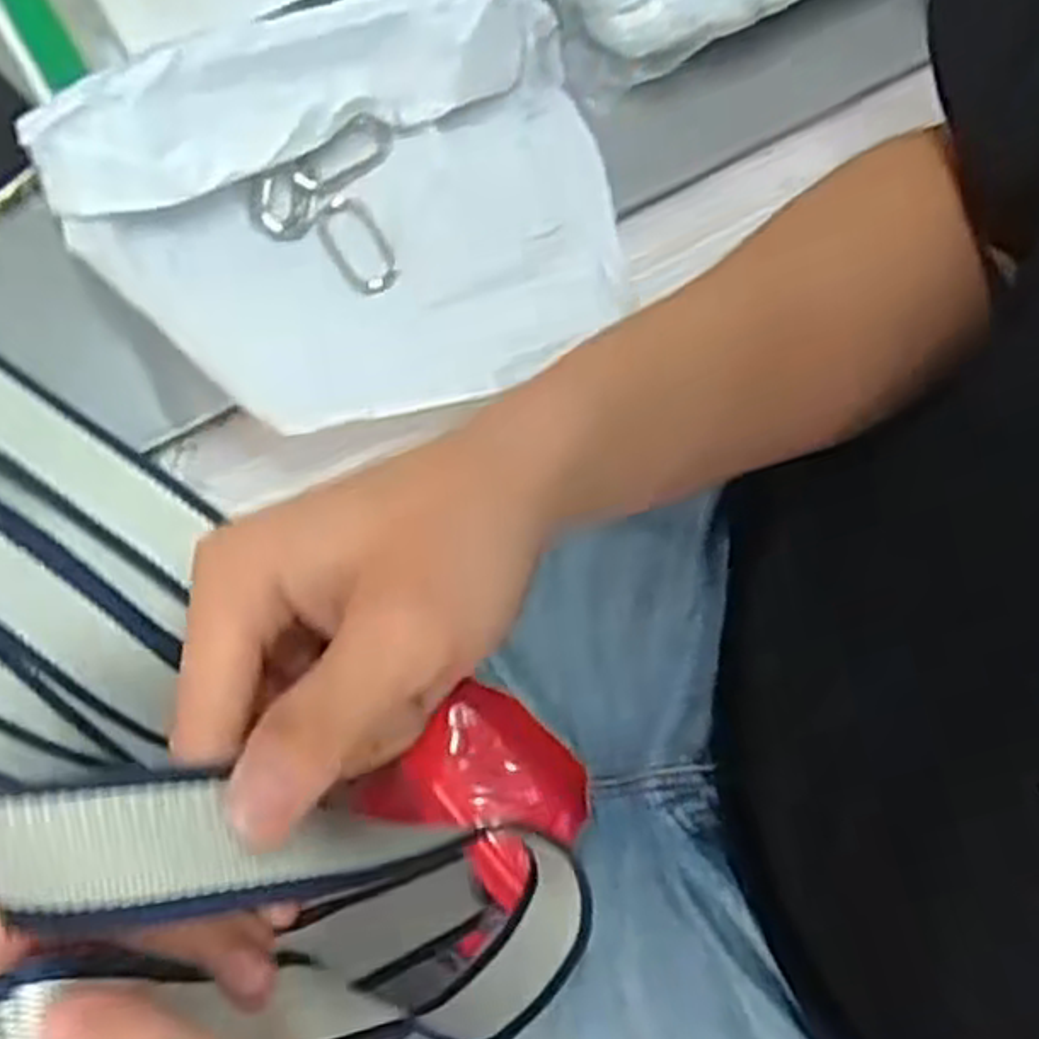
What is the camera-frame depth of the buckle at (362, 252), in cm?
48.1
